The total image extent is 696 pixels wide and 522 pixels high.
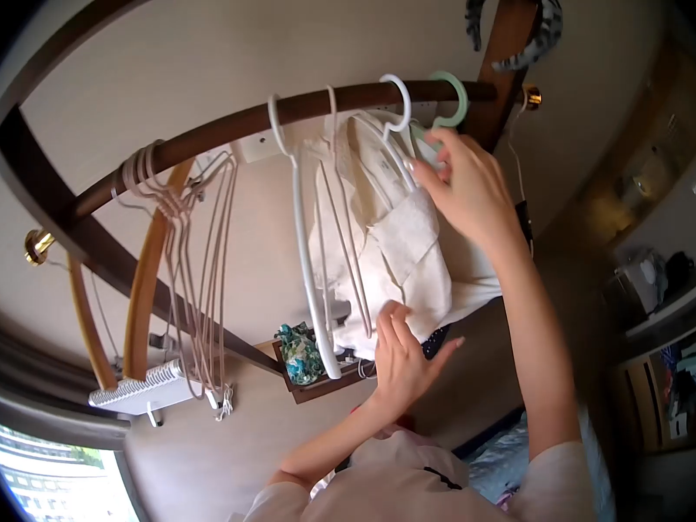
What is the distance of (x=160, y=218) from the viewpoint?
0.259 m

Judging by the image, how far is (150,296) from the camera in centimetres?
22.4

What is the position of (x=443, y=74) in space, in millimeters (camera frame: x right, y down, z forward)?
(112, -227, 254)

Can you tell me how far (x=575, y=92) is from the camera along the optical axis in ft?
4.719

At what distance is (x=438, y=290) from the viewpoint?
0.318m

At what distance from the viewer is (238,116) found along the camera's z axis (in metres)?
0.202

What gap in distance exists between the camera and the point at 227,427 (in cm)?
119.1

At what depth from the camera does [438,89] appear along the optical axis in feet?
0.826

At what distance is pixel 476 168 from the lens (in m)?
0.202

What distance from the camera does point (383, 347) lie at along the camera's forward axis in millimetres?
336

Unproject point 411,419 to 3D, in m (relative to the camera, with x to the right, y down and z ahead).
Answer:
(0.335, 0.856, 1.243)
